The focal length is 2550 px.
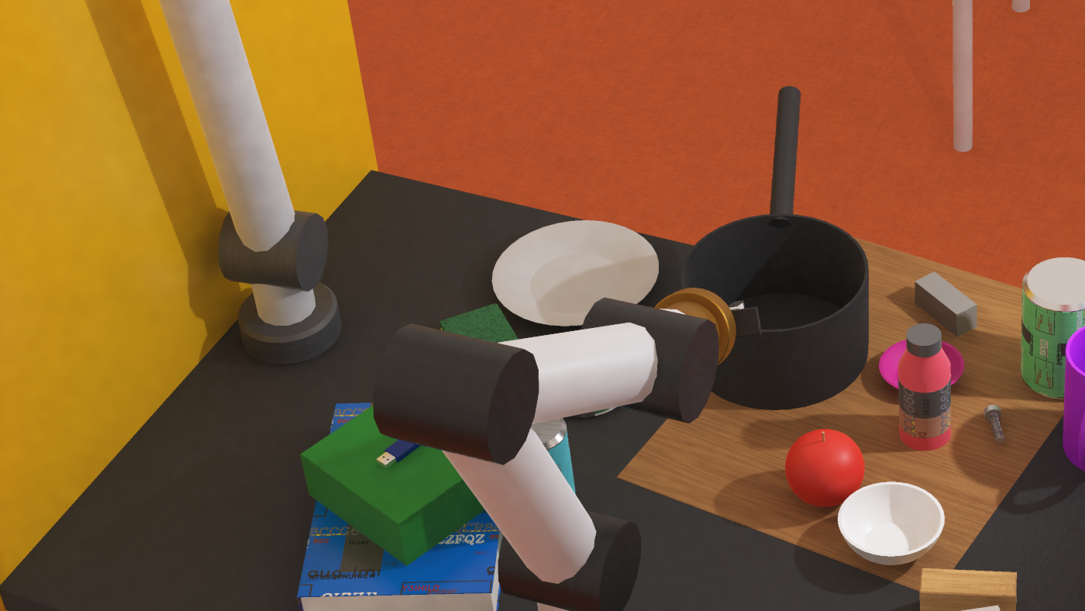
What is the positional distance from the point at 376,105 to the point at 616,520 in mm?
2160

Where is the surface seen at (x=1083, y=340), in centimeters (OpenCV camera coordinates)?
(46.6, 3.0, 219.6)

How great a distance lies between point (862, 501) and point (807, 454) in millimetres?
61

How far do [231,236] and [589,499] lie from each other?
425 mm

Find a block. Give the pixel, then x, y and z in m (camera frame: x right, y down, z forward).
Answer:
(966,589), at (0.343, 0.229, 2.062)

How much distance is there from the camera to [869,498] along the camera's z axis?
2177mm

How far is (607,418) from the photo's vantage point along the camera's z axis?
7.630 ft

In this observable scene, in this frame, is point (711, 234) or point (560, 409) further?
point (711, 234)

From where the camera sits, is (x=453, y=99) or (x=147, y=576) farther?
(x=453, y=99)

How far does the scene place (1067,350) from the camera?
7.118 ft

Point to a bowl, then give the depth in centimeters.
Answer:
(891, 522), 217.8 centimeters

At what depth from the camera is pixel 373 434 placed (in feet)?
7.261

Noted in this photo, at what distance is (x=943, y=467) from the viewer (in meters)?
2.230

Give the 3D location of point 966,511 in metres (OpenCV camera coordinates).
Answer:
(0.363, 0.176, 2.185)

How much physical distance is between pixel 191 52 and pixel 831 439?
0.640 m

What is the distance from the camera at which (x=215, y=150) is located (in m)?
2.278

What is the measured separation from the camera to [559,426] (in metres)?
2.123

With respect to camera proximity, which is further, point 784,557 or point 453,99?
point 453,99

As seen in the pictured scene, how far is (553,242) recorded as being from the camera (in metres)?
2.516
